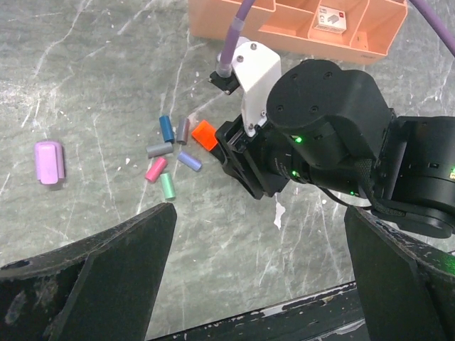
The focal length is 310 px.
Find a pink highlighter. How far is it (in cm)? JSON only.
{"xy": [47, 148], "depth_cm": 31.0}
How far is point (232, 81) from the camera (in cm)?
26.8
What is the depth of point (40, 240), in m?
0.315
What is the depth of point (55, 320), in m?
0.067
